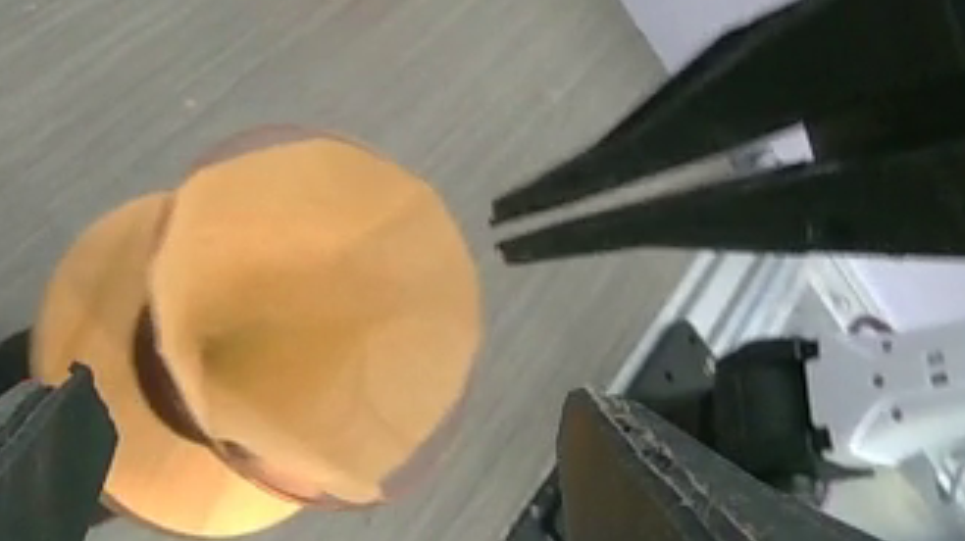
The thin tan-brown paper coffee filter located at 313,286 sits 226 millimetres from the gripper's fingertips.
